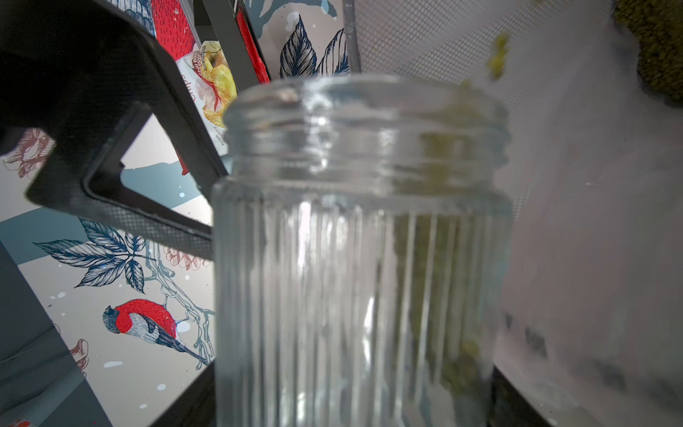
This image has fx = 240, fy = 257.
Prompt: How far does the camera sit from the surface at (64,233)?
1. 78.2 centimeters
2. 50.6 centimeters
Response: 2

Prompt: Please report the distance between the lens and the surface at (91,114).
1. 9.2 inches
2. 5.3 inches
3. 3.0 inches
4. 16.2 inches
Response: 3

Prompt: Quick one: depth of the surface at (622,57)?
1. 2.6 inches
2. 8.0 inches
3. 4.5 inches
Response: 2

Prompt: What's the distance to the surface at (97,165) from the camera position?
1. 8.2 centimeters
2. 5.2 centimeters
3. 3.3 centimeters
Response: 1

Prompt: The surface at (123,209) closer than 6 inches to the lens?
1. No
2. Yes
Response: 2

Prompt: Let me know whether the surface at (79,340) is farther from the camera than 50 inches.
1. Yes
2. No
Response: 2

